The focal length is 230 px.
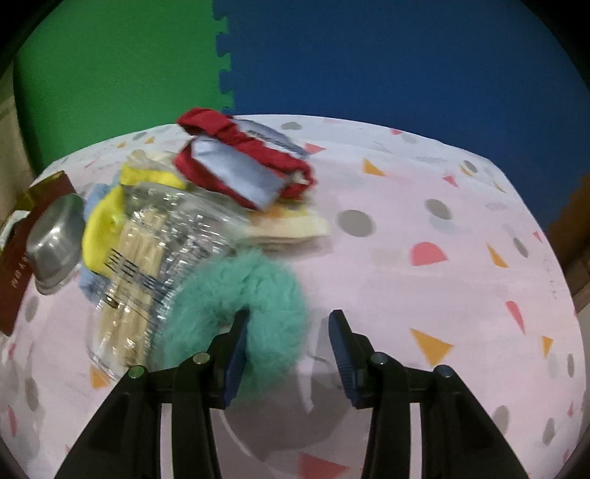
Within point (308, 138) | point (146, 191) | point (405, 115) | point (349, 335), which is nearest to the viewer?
point (349, 335)

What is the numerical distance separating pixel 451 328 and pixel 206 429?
15.2cm

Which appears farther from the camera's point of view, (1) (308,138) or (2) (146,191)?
(1) (308,138)

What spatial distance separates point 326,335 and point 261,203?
0.268 ft

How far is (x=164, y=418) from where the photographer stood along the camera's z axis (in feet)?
0.277

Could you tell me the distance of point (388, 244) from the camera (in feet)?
0.535

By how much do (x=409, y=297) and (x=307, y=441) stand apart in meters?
0.109

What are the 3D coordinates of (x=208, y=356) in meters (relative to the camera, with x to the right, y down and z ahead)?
(-0.031, 0.038, 0.074)

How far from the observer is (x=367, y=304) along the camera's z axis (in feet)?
0.436

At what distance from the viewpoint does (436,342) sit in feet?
0.378

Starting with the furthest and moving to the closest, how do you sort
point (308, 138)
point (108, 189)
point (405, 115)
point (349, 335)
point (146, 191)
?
point (405, 115) > point (308, 138) > point (108, 189) > point (146, 191) > point (349, 335)

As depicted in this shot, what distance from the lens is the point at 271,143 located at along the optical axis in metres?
0.151

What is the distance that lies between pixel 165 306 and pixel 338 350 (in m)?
0.086

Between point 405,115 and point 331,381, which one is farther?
point 405,115

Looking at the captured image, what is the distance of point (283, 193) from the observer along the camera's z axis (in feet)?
0.458

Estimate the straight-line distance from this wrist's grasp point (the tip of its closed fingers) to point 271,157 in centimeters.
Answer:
10.2

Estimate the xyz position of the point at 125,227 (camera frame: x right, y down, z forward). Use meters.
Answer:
(-0.093, -0.015, 0.101)

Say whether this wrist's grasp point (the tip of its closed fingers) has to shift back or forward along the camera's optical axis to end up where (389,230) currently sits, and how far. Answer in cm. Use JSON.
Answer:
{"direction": "forward", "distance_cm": 4.3}

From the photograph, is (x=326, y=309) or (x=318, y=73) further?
(x=318, y=73)

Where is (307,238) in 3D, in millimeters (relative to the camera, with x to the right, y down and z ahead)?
(10, -10, 141)

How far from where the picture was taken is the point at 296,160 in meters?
0.146

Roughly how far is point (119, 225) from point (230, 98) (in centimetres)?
33.2

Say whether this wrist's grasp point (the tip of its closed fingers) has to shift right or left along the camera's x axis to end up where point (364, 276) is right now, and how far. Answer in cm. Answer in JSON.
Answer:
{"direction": "right", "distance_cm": 4.7}

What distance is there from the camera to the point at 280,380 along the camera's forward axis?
101mm

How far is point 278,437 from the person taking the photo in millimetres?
86

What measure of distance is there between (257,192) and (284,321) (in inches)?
2.70

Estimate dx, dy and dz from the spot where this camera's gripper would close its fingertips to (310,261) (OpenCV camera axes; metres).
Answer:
(0.012, -0.032, 0.023)
